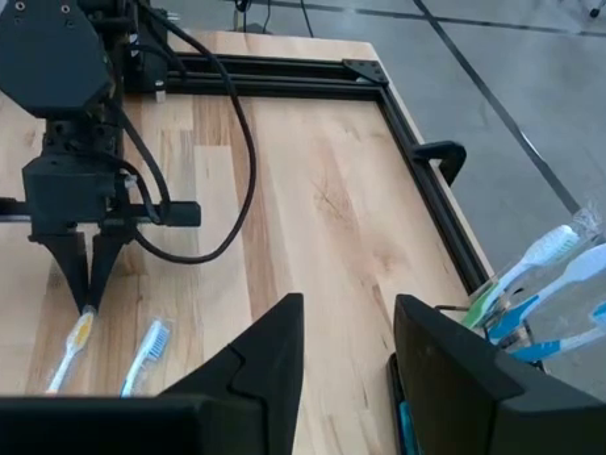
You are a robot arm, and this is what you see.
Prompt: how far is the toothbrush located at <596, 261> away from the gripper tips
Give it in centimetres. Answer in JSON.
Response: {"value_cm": 20.7}

